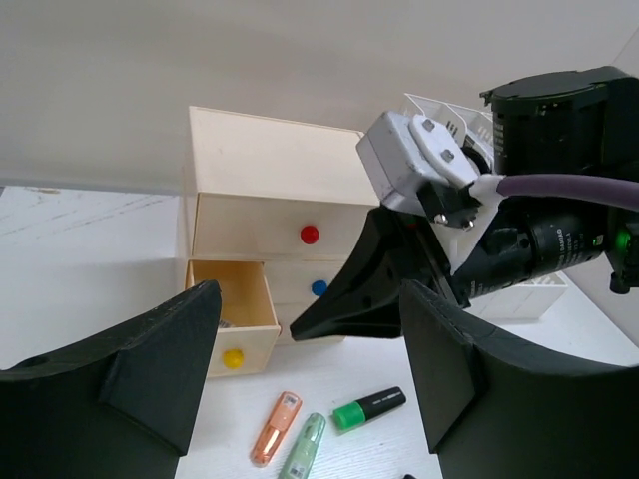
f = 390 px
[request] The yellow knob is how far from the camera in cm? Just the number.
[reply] 35.4
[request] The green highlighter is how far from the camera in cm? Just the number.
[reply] 41.0
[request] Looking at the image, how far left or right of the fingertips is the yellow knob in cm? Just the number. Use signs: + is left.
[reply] 7.4
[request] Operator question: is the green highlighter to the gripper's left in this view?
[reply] Yes
